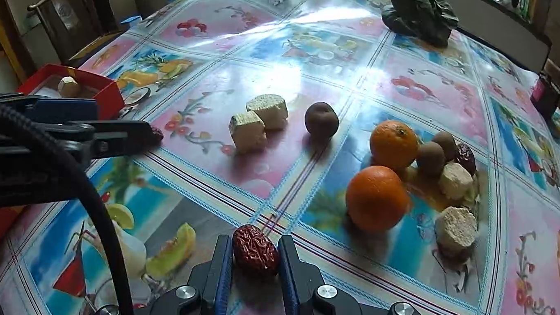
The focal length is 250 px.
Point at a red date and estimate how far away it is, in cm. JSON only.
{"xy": [255, 253], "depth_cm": 11.1}
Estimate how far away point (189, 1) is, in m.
0.330
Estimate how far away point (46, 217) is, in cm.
15.2
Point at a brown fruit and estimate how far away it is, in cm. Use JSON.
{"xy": [321, 119], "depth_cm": 15.7}
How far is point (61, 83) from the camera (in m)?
0.227
